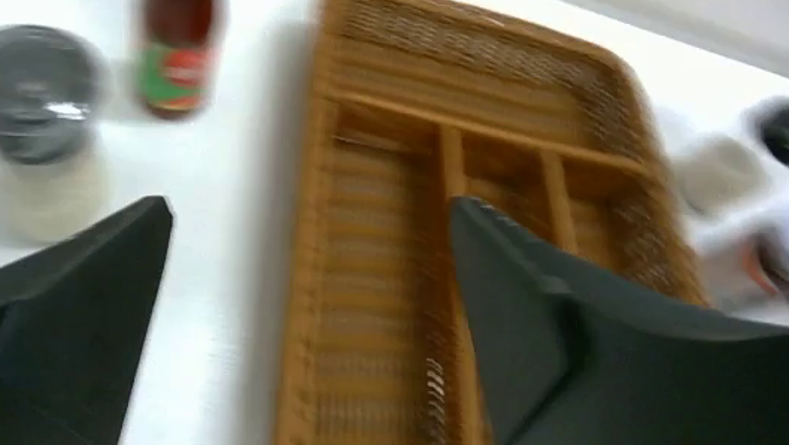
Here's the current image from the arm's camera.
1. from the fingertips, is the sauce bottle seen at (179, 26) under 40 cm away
Yes.
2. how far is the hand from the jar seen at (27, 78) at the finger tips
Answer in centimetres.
18.2 cm.
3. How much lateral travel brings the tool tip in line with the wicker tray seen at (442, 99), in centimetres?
10.4 cm right.
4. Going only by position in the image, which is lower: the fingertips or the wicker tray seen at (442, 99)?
The fingertips.
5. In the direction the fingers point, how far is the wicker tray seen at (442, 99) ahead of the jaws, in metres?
0.265 m.
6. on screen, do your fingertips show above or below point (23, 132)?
Below.
